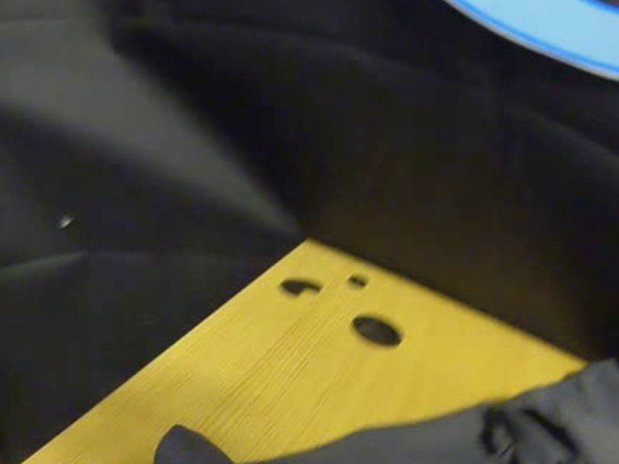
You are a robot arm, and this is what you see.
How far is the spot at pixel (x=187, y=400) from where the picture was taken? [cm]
approximately 33.3 cm
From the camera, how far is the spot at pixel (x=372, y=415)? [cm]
approximately 35.3 cm
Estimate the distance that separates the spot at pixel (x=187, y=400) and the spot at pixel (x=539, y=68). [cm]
approximately 43.6 cm
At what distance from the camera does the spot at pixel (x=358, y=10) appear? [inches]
approximately 15.2 in
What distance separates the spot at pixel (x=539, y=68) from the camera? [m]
approximately 0.341 m
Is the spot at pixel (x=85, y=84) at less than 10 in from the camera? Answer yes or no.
no
